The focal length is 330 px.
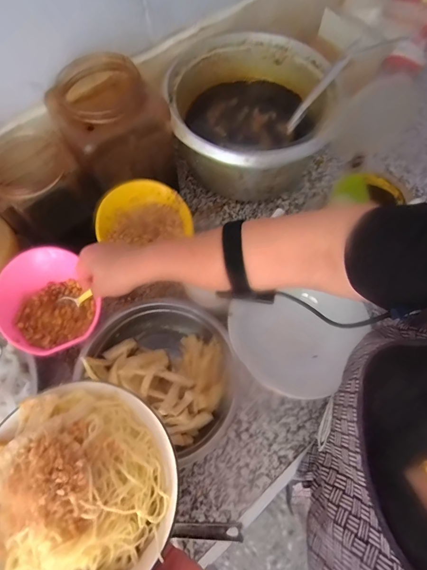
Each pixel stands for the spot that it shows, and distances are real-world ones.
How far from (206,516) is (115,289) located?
31.6 centimetres

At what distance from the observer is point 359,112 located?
0.657m

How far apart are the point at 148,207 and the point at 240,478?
15.98 inches

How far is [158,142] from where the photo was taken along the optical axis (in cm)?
47.8

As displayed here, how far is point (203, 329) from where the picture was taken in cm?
50.6

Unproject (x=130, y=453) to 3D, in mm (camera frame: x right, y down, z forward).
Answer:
(-72, 147, 290)

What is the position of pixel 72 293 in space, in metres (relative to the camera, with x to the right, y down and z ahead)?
(-0.205, 0.013, 0.486)

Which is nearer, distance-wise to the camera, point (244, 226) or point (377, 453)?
point (377, 453)

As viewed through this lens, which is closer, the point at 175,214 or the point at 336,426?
the point at 336,426

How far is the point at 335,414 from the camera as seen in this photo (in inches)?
12.08

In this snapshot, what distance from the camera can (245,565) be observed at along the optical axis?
1011 mm

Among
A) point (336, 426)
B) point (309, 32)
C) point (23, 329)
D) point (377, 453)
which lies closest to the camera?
point (377, 453)

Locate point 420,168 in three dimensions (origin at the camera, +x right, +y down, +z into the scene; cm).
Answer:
(40.7, -22.9, 65.4)

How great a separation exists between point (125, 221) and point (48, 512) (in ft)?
1.238

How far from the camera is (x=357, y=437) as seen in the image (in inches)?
10.41

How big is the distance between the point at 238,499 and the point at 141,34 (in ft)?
2.243

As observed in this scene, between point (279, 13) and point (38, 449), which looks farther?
point (279, 13)

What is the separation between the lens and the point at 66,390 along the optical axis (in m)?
0.319

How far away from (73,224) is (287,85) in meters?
0.446

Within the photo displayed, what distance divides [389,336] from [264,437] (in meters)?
0.249

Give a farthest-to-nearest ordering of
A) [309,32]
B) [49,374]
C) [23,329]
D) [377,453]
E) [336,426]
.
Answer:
[309,32] > [49,374] > [23,329] > [336,426] > [377,453]

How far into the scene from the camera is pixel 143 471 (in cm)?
29.5

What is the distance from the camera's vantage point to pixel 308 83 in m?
0.570
